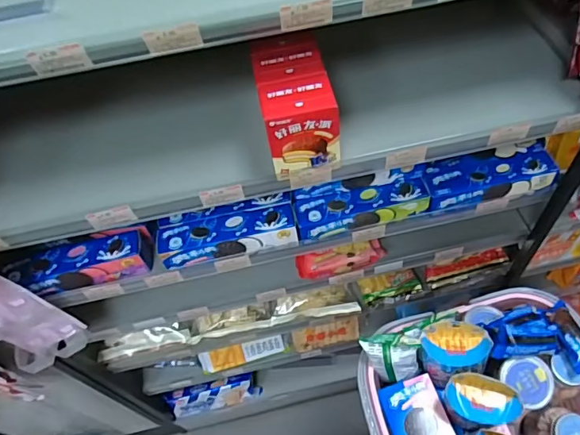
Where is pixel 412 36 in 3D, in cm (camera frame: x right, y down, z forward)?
(19.2, -28.3, 72.5)

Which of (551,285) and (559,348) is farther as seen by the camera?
(551,285)

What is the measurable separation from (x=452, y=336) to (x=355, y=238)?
9.86 inches

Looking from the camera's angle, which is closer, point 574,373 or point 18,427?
point 574,373

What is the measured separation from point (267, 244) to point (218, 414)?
84.3 centimetres

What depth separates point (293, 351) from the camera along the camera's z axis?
3.935ft

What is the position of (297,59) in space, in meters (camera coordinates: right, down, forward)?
(0.010, -0.196, 0.583)

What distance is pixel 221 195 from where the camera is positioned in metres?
0.619

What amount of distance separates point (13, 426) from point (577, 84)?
1376 millimetres

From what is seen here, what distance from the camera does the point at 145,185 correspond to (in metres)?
0.799

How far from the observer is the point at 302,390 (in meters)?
1.420

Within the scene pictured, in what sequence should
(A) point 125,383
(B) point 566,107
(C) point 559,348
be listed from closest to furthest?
(B) point 566,107 → (C) point 559,348 → (A) point 125,383

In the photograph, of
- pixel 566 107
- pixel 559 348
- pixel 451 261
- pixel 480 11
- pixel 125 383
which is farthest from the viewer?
pixel 125 383

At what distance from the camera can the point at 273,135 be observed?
1.802 ft

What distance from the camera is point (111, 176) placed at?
772mm

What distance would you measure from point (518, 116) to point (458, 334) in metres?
0.380

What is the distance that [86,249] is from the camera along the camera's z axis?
2.454 ft

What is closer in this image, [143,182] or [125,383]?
[143,182]

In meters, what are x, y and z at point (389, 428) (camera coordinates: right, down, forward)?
(0.168, 0.354, 0.780)

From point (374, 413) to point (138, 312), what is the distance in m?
0.461

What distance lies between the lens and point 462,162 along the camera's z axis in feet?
2.483

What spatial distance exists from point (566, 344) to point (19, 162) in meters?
0.909

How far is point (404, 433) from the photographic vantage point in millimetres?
778
